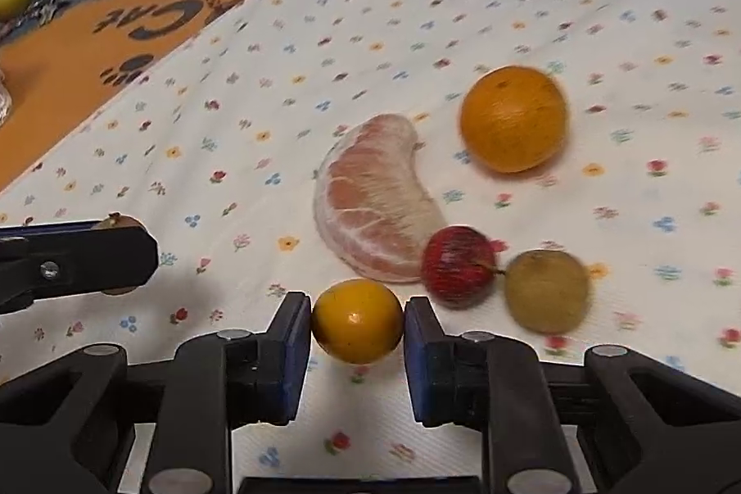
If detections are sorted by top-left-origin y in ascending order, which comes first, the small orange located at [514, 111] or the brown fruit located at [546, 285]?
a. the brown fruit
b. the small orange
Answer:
b
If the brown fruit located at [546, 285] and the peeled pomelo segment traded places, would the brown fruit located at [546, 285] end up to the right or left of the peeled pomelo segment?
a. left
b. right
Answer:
a
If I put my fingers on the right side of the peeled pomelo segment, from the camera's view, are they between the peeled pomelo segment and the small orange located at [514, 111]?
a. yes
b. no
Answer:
a
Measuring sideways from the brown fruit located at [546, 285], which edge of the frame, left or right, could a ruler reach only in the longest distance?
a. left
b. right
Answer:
a
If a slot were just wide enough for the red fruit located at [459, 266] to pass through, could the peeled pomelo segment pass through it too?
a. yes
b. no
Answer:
b
